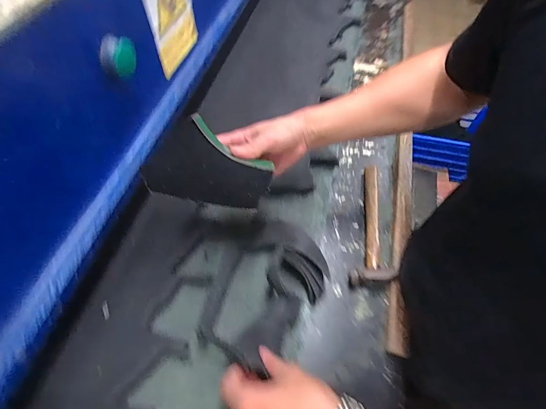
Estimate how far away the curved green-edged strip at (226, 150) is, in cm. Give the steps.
Edge pixels: (190, 117), (273, 171)
True size: about 12.0 cm
Apparent size = sqrt((273 - 190)^2 + (171 - 117)^2) = 99 px
Focal length: about 310 px
Distance from the camera = focal length * true size / apparent size = 310 * 12.0 / 99 = 37.6 cm
